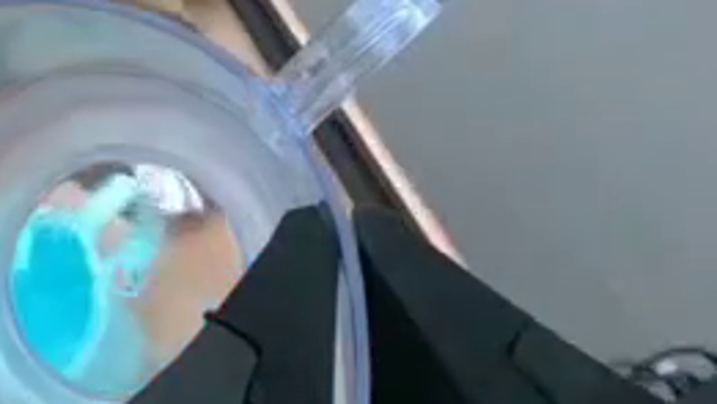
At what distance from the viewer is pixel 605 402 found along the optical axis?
0.07m

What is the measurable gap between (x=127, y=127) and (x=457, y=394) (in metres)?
0.11

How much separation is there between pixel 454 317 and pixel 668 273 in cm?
140.3

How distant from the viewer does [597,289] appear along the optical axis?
4.565ft

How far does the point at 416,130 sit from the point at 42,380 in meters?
1.35

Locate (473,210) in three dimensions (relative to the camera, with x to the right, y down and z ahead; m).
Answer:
(0.175, 0.009, 1.437)

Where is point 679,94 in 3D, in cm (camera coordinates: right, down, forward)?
(52.6, -18.2, 153.1)

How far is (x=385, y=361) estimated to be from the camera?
86 mm

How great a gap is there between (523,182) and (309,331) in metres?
1.41

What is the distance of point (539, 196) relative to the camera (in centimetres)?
144.9

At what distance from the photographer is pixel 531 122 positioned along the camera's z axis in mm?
1506

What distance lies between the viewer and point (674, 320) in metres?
1.38

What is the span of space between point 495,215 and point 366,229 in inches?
53.21

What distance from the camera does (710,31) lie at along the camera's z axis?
5.207ft

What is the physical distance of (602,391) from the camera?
6.7cm

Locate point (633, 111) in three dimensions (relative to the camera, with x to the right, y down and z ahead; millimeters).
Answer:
(446, -153, 1517)

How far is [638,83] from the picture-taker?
5.052ft
